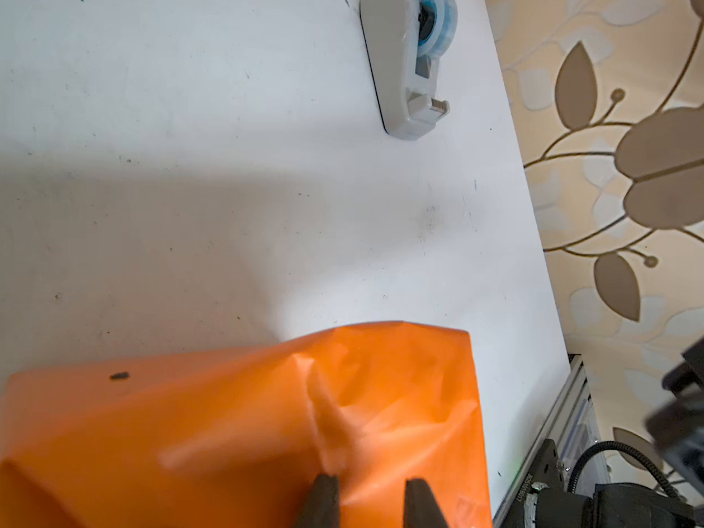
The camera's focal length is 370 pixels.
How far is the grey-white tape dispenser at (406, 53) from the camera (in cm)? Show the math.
Actual size ≈ 7.1 cm
Edges: (368, 61), (450, 45)
Size in the image = √((450 - 368)² + (61 - 45)²) = 84 px
Distance = focal length · actual size / size in the image = 370 · 7.1 / 84 = 31.3 cm
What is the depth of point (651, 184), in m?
0.535
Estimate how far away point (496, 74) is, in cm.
53.9
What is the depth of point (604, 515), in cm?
36.8
